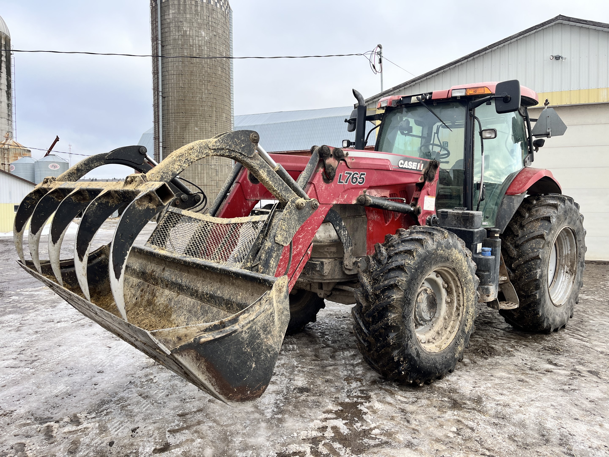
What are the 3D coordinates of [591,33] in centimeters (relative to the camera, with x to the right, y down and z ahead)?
(564, -383, 911)

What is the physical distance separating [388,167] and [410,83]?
26.6 feet

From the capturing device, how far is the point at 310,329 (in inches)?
186

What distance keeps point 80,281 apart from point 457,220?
2.91m

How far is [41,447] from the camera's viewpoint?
2.52 m

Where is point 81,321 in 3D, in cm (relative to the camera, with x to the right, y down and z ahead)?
(-247, 103, 514)

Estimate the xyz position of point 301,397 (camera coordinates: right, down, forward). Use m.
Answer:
(-0.02, 1.13, 3.11)

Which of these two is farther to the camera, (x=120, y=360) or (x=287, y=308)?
(x=120, y=360)

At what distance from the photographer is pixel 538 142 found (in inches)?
204

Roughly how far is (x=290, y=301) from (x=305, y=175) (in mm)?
1705

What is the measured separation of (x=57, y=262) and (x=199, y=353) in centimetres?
105

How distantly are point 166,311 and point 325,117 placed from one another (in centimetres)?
2200

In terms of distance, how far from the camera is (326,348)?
4133 mm

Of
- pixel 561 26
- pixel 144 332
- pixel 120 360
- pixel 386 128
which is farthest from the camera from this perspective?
pixel 561 26

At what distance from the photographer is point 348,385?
130 inches

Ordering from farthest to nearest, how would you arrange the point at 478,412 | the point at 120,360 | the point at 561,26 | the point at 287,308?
the point at 561,26
the point at 120,360
the point at 478,412
the point at 287,308

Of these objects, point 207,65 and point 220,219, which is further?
point 207,65

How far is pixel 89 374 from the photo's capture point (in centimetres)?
356

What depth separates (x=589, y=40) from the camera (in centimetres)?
913

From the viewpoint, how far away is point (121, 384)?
11.0 feet

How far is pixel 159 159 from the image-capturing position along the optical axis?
11000mm

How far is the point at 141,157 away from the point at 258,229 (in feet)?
3.69
